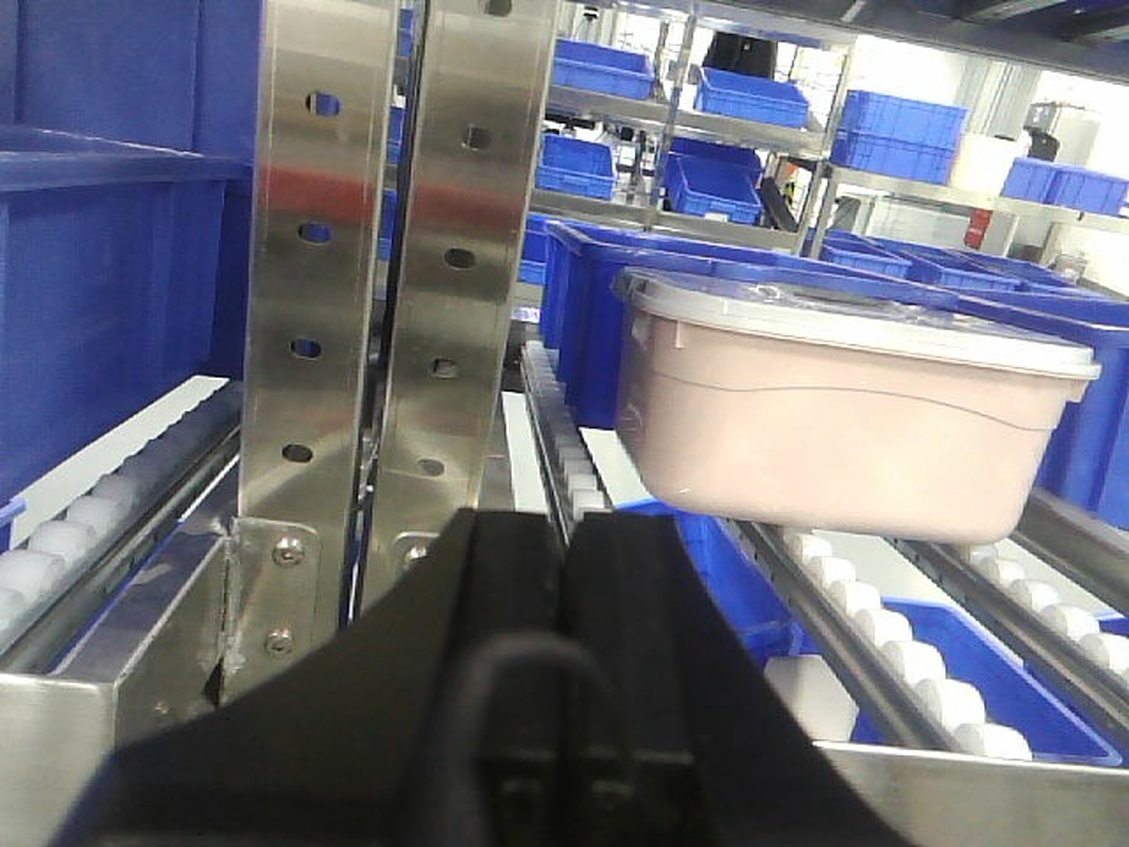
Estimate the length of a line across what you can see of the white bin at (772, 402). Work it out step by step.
Physical span ≈ 29.3 cm
Edges: (620, 387), (1051, 430)
Span in the image = √((1051 − 620)² + (430 − 387)²) = 433 px
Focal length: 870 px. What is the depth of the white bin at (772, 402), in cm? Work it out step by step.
Distance = focal length × physical span / span in the image = 870 × 29.3 / 433 = 58.9 cm
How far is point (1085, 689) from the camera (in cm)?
50.8
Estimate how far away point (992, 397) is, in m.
0.576
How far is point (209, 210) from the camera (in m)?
0.632
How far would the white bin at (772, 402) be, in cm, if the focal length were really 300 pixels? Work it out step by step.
Distance = focal length × physical span / span in the image = 300 × 29.3 / 433 = 20.3 cm
